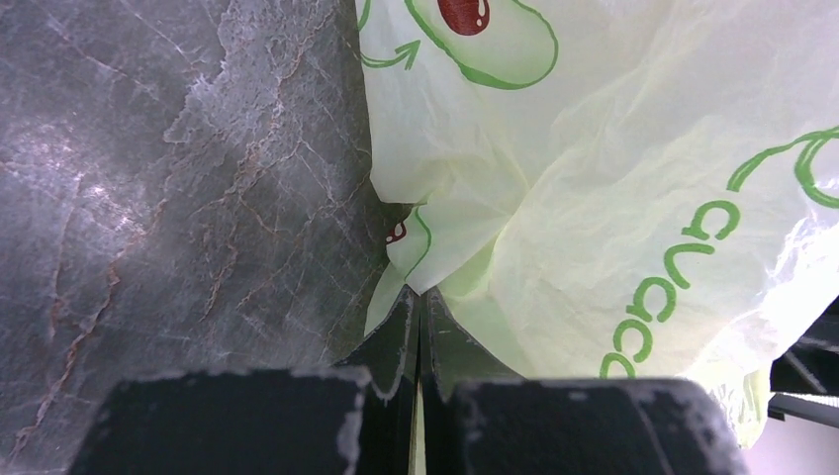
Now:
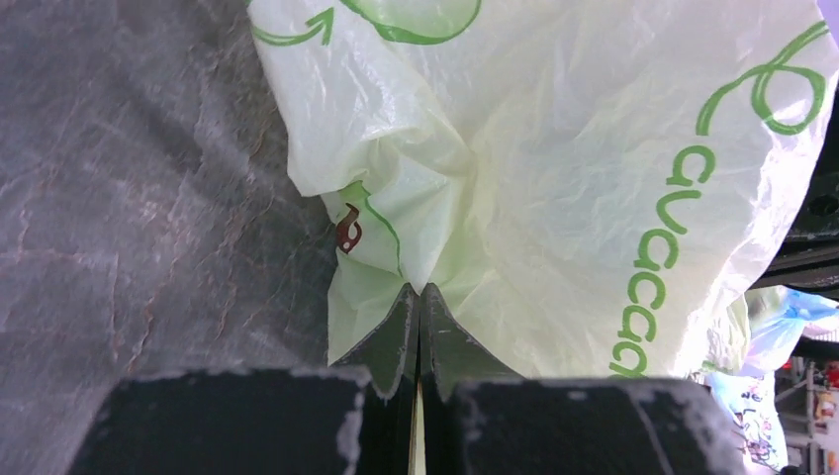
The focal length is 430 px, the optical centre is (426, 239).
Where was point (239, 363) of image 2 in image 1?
[225, 356]
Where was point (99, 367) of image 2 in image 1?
[22, 348]
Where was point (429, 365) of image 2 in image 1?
on the gripper
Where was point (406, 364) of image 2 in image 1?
on the gripper
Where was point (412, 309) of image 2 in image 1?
on the gripper
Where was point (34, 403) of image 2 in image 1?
out of view
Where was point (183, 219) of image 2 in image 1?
[184, 144]
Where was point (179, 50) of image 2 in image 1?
out of view
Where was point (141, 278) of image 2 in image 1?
[112, 219]
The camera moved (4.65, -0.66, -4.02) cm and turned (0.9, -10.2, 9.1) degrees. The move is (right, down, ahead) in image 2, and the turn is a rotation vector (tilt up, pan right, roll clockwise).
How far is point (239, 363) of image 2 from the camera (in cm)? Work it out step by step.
In image 1: (225, 356)
Lens distortion: small
With the camera's turn undone = (225, 356) rotated by (-0.9, 10.2, -9.1) degrees = (331, 379)
Disparity in x = 331 − 239 = 92 px
Pixels from centre = 331 − 426 = -95 px
Depth = (focal length × move right − pixels from centre × move ahead) ÷ disparity = (430 × 4.65 − (-95) × (-4.02)) ÷ 92 = (1999.5 − 381.9) ÷ 92 = 1617.6 ÷ 92 = 17.6 cm
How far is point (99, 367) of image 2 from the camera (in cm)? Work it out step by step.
In image 1: (22, 348)
Lens distortion: small
With the camera's turn undone = (22, 348) rotated by (-0.9, 10.2, -9.1) degrees = (164, 390)
Disparity in x = 164 − 99 = 65 px
Pixels from centre = 164 − 426 = -262 px
Depth = (focal length × move right − pixels from centre × move ahead) ÷ disparity = (430 × 4.65 − (-262) × (-4.02)) ÷ 65 = (1999.5 − 1053.24) ÷ 65 = 946.26 ÷ 65 = 14.6 cm
